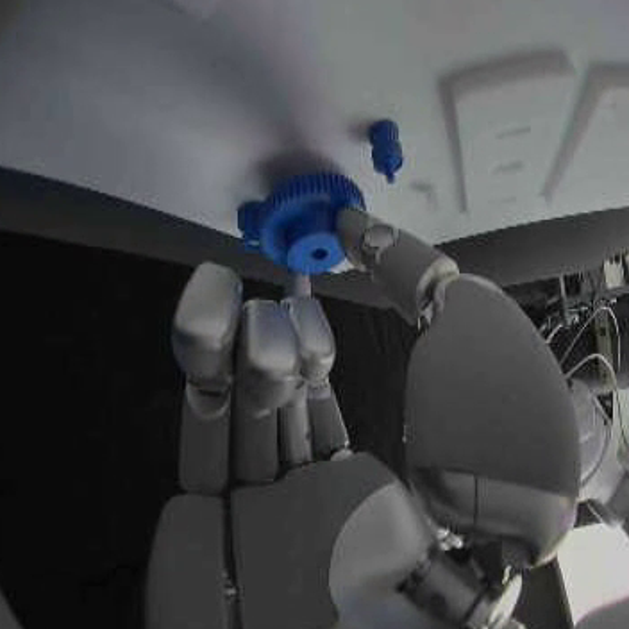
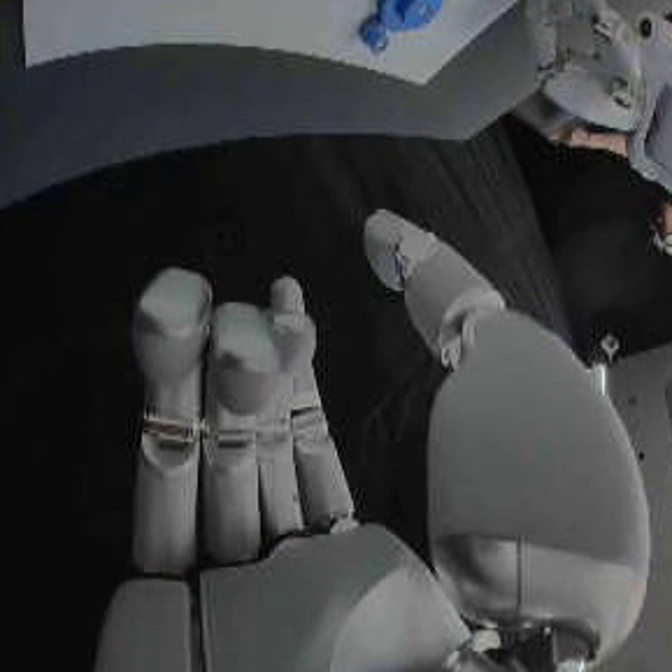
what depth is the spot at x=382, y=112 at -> about 38.1 cm
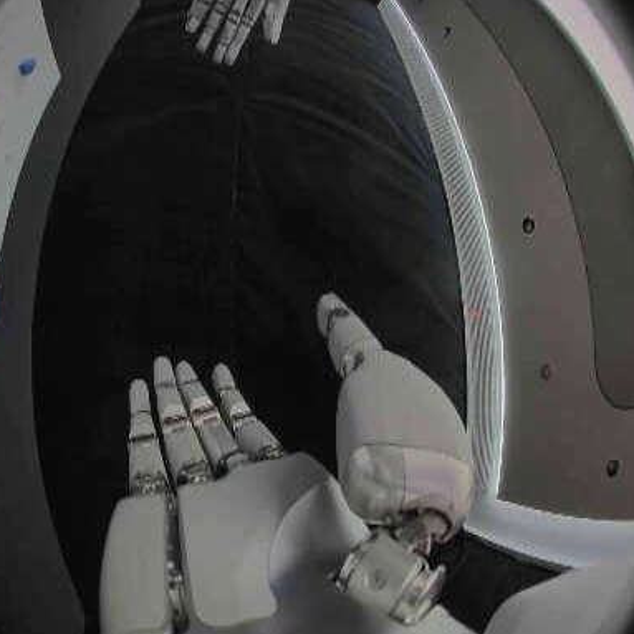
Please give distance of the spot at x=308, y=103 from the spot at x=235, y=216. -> about 58.2 cm
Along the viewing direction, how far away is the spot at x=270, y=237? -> about 67.7 cm
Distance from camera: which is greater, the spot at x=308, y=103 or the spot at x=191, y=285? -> the spot at x=308, y=103
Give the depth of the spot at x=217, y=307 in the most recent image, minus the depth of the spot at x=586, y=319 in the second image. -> -200.3 cm
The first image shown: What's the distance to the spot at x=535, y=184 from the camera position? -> about 10.5 cm
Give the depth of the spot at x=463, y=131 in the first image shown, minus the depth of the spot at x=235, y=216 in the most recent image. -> -55.4 cm
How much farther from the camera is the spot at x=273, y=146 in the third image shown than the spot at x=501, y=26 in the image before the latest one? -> 44.2 cm
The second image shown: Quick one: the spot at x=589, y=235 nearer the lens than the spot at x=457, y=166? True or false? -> false
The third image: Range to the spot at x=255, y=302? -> about 63.4 cm
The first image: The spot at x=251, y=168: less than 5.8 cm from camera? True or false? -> false
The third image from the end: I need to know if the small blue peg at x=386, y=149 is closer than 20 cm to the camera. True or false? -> true
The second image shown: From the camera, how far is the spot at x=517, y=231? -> about 196.8 cm
